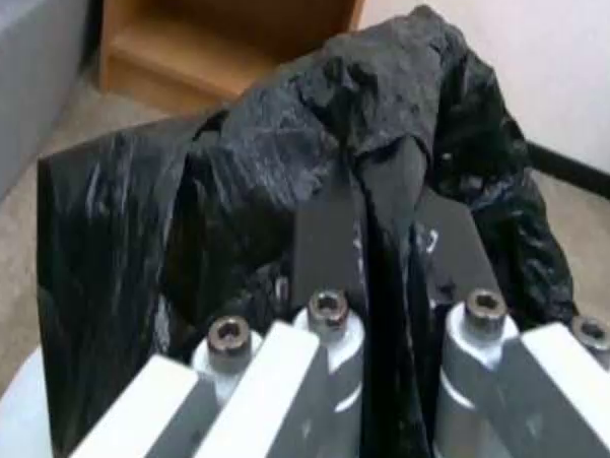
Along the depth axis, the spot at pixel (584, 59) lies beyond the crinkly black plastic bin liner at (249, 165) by 39 inches.
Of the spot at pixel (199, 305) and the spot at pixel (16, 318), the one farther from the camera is the spot at pixel (16, 318).
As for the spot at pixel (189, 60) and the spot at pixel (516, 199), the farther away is the spot at pixel (189, 60).
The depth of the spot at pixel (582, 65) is 44 inches.
